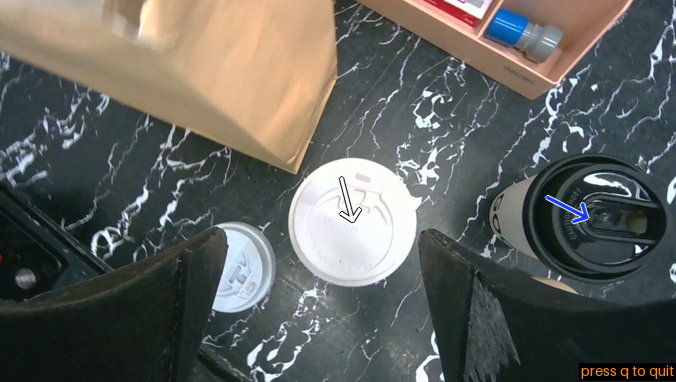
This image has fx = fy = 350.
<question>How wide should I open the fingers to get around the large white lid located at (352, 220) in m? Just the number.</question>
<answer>0.087</answer>
